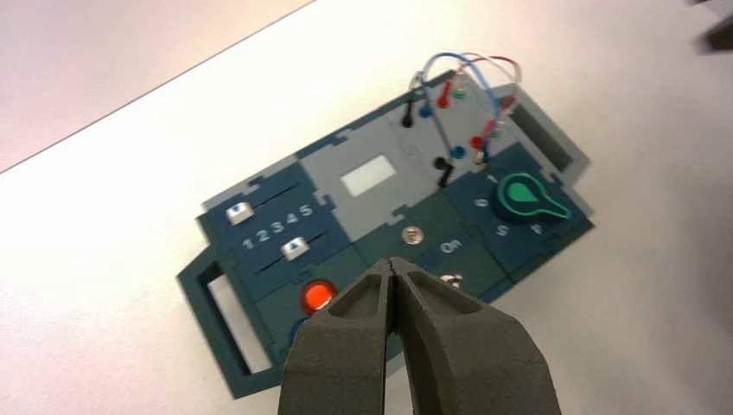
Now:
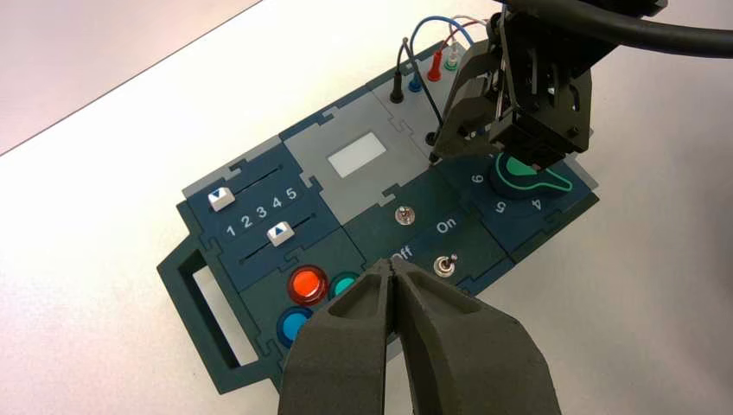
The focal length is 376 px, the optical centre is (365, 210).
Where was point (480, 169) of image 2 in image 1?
[484, 193]
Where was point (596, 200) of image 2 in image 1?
[591, 226]
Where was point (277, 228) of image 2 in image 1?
[293, 243]
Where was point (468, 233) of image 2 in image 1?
[472, 254]
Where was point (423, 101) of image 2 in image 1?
[433, 127]
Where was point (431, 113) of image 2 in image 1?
[439, 139]
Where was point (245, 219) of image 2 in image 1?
[262, 233]
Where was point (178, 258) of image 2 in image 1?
[197, 268]
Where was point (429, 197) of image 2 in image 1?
[435, 219]
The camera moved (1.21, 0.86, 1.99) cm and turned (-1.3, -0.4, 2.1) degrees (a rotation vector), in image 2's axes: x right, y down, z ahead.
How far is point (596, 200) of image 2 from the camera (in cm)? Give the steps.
Same point in image 1: (591, 226)
Lens distortion: small
Corrected for the turn = (591, 226) rotated by (1.3, 0.4, -2.1) degrees = (595, 209)
Shift in y = 209 - 200 = 9 px, too small to triangulate
Estimated depth ≈ 32.6 cm
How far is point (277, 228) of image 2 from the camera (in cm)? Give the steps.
Same point in image 1: (293, 243)
Lens distortion: small
Corrected for the turn = (293, 243) rotated by (1.3, 0.4, -2.1) degrees = (297, 237)
Shift in x = 297 - 277 = 20 px
Pixels from centre = 297 - 365 = -68 px
Depth = (focal length * move right - pixels from centre * move ahead) / shift = (376 * 1.21 - (-68) * 1.99) / 20 = (454.96 - (-135.32)) / 20 = 590.28 / 20 = 29.5 cm
